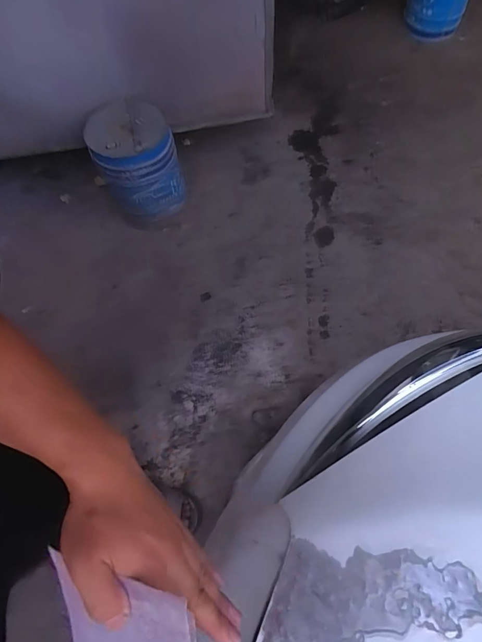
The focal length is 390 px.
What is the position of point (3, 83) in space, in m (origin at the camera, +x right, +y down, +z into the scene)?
(-0.727, -0.732, 1.236)

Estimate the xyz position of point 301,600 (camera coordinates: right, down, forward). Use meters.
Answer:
(0.050, 0.230, 0.319)

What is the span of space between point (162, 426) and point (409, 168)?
134.9cm

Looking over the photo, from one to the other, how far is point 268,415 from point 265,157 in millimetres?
1028

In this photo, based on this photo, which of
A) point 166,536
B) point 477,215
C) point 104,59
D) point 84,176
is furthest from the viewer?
point 84,176

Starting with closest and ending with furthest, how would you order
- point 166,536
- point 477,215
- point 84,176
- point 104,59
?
point 166,536 < point 104,59 < point 477,215 < point 84,176

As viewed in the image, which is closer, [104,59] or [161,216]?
[104,59]

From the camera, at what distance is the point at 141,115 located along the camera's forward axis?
130.6 centimetres

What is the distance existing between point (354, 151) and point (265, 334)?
0.85 meters

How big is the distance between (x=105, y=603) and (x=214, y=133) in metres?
1.51

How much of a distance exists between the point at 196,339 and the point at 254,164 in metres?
0.78

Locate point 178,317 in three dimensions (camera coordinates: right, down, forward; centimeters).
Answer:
(-21.9, -1.4, 138.6)

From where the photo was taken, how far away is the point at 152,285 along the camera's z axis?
57.87 inches

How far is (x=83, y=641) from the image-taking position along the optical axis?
31.7 centimetres

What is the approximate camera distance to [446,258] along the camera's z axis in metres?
1.38

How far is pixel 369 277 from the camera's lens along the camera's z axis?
4.569ft

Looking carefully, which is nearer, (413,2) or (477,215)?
(477,215)

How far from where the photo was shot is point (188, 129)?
1449mm

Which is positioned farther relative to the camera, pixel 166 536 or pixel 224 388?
pixel 224 388

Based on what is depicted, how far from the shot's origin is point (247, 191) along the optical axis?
1533 millimetres

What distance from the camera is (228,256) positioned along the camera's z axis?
1433 millimetres

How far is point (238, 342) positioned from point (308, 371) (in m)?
0.25

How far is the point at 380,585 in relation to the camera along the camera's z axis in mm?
301
